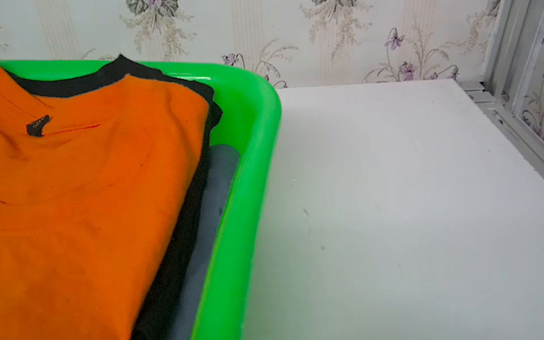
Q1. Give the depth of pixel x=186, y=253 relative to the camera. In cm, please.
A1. 22.9

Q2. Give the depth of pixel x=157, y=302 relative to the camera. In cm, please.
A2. 20.1

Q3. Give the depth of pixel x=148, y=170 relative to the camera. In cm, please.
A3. 22.3

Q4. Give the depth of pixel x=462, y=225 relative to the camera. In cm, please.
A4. 28.5

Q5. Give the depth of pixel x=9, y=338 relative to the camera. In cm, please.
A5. 17.0

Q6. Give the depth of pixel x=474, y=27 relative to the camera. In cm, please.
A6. 47.7

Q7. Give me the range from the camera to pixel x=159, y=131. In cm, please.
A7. 23.2

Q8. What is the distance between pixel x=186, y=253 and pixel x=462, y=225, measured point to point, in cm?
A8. 20.0

